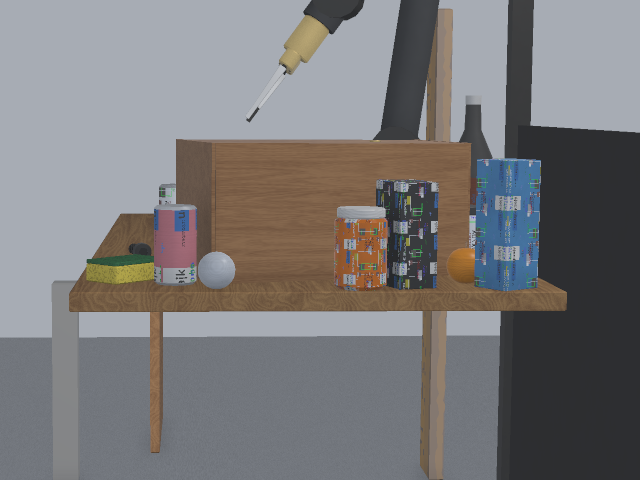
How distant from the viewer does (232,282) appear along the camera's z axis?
212.6 cm

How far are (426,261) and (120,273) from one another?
0.473 m

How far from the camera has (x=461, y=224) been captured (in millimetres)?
2263

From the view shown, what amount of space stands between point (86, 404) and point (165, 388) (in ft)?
1.356

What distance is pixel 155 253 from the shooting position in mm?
2101

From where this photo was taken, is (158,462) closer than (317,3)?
No

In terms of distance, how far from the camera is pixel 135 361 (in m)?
6.137

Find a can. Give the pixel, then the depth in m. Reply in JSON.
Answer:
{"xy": [175, 244], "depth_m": 2.082}

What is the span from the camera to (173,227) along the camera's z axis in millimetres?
2079

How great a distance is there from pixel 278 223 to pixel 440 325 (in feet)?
6.933

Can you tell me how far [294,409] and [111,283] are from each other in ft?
10.396

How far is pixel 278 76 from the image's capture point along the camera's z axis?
265.1 cm

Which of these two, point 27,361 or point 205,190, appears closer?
point 205,190

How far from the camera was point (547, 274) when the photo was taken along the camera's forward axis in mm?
3244

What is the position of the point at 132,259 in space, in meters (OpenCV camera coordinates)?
(-0.295, 0.031, 2.138)

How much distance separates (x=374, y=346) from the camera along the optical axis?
6.591 metres

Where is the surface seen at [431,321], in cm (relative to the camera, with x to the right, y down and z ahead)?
(34.4, 25.2, 419.5)
